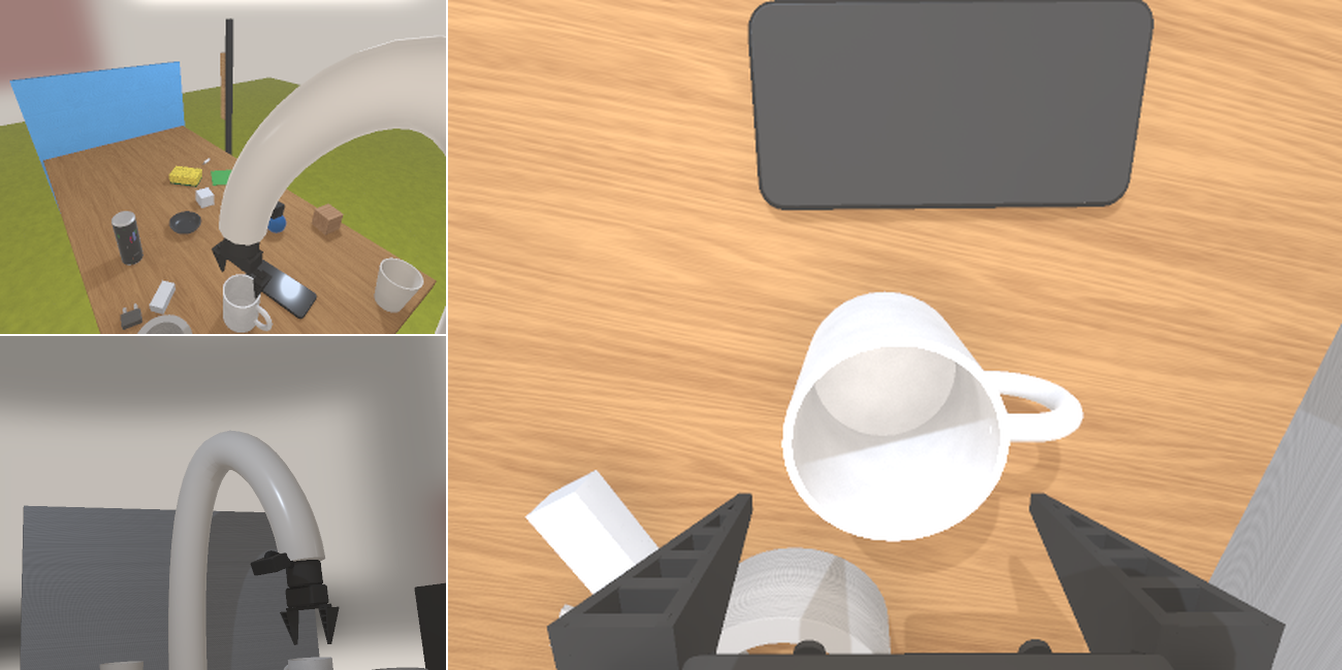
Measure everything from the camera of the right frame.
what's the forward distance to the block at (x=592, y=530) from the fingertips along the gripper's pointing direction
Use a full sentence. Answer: Moving straight along its axis, the tool tip reaches the level of the block at (x=592, y=530) after 84 mm.
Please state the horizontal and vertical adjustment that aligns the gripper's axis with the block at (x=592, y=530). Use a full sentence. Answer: Aiming the tool tip at the block at (x=592, y=530) without moving forward requires 138 mm left and 69 mm down.
